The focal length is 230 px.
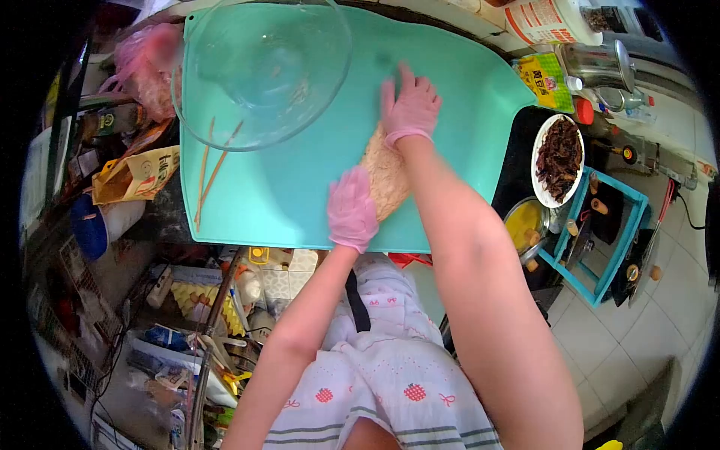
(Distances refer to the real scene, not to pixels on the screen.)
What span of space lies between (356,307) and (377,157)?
0.292 metres

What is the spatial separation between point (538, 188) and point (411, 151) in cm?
31.5

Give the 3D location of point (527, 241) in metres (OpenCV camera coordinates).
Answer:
(0.398, 0.019, 0.500)

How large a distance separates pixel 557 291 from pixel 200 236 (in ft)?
3.855

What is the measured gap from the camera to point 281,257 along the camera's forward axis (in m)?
1.079

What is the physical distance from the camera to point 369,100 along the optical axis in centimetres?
36.2

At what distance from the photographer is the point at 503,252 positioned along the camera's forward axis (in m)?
0.211

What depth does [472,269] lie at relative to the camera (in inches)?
8.41

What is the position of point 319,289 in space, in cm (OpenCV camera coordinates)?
(-8.8, 9.0, 36.1)

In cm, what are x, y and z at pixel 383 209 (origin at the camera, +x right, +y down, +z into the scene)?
(1.8, -4.5, 41.7)

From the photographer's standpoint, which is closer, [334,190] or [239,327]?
[334,190]

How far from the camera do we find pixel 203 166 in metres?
0.344

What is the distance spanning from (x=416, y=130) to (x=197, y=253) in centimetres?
102.1

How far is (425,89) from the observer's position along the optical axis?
332 mm

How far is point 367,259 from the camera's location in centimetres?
68.6

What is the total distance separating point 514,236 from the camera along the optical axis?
52.0cm

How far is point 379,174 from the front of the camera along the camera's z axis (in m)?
0.410

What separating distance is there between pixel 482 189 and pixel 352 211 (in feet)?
0.984

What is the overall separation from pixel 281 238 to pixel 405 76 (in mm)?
385
